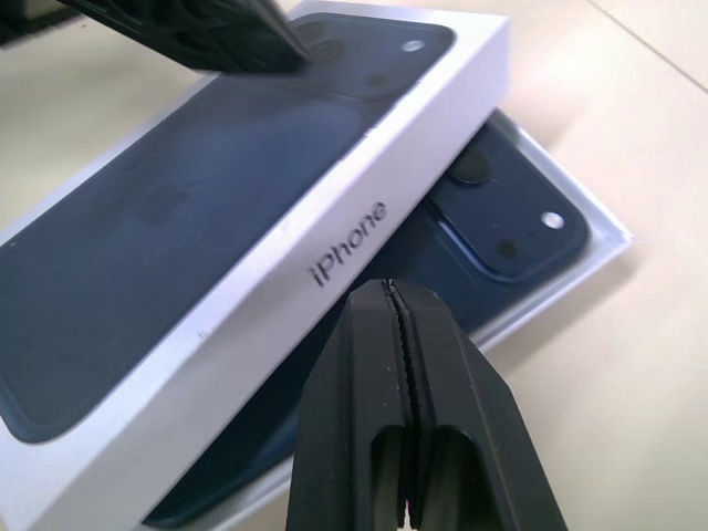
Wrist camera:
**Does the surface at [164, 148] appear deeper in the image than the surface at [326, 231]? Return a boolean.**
True

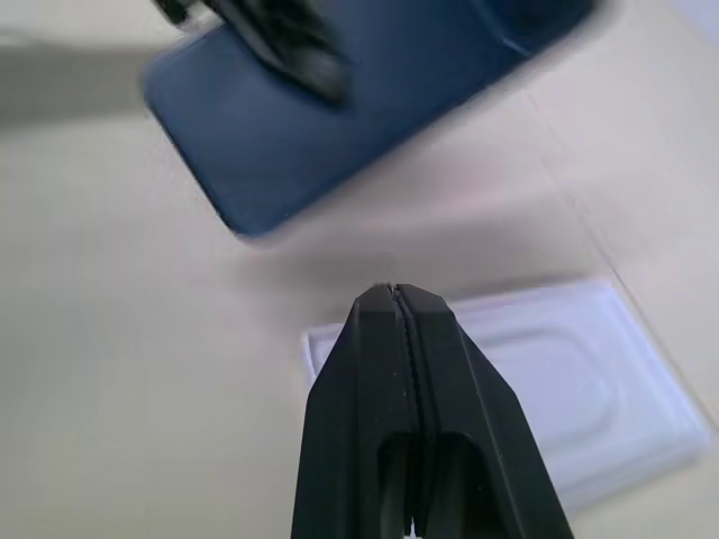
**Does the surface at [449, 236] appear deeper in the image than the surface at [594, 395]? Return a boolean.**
True

